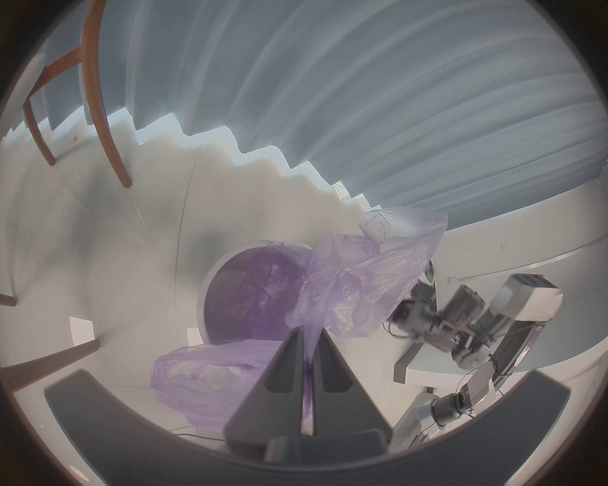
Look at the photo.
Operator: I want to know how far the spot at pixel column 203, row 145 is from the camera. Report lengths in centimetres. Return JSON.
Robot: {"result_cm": 43.6}
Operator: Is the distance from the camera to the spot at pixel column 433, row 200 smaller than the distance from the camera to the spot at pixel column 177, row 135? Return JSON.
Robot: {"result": false}
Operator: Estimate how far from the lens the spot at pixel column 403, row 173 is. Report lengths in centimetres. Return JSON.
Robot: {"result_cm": 62.5}
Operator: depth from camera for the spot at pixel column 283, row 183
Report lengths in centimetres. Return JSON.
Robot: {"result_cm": 62.0}
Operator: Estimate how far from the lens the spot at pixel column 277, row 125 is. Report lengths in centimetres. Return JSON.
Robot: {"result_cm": 44.7}
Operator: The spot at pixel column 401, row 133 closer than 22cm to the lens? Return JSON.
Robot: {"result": false}
